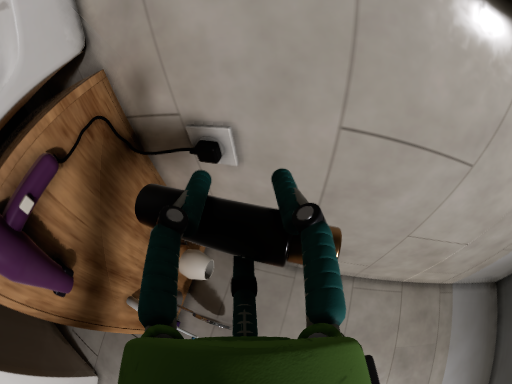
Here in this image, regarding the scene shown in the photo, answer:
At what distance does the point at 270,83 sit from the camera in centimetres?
21.9

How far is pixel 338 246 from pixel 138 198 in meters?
0.133

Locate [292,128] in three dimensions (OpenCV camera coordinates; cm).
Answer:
(5.1, -8.9, 26.6)

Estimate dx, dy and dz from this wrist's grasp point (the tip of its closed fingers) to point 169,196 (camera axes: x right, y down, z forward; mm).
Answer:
(-48, -6, -7)

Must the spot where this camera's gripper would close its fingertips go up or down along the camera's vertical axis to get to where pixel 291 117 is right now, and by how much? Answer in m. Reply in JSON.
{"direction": "up", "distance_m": 0.110}

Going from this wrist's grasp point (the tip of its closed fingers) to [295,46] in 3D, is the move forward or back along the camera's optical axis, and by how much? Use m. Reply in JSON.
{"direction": "forward", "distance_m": 0.043}

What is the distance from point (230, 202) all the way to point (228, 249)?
0.028 metres

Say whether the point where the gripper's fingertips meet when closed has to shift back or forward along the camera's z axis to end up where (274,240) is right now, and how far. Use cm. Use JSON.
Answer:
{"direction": "back", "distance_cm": 2.9}

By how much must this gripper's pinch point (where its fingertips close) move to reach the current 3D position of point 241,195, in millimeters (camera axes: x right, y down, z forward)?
(-23, -2, 315)

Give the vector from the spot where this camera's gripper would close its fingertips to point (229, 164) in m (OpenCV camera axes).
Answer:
(-0.039, -0.059, 0.226)

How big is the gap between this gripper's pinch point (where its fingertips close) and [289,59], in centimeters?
17.5

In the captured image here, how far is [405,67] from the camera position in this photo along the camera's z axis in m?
0.143

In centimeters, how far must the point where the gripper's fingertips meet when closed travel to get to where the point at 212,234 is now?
2.9

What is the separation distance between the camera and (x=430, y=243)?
375mm

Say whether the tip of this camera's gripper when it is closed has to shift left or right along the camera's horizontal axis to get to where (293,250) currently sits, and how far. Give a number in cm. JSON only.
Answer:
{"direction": "right", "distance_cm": 2.9}

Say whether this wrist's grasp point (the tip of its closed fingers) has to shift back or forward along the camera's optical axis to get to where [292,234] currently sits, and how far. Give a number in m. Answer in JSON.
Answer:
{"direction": "back", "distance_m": 0.034}

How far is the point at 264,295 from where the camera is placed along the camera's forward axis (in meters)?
0.707

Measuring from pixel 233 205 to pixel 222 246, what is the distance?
2.5cm

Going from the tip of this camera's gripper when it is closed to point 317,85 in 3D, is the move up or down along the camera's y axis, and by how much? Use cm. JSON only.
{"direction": "up", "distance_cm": 13.5}

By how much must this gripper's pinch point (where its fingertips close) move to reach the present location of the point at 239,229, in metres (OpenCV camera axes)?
(0.000, 0.011, -0.024)
